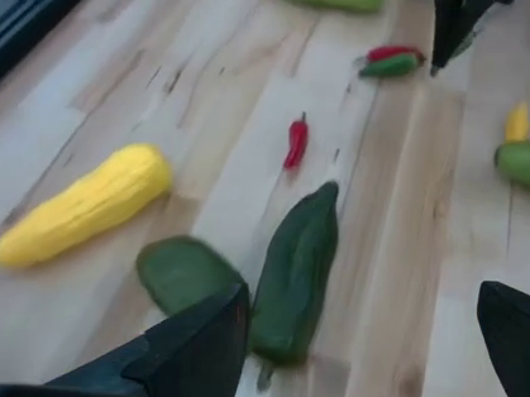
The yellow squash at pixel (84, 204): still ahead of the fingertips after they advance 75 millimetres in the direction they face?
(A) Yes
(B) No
A

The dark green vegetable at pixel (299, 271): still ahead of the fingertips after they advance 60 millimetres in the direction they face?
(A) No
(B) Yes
B

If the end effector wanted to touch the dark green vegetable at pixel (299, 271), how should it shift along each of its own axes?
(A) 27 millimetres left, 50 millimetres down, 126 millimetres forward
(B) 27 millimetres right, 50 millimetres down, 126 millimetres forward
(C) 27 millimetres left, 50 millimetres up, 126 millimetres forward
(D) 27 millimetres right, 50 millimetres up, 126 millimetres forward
A

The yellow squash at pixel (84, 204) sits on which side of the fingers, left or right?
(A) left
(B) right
A

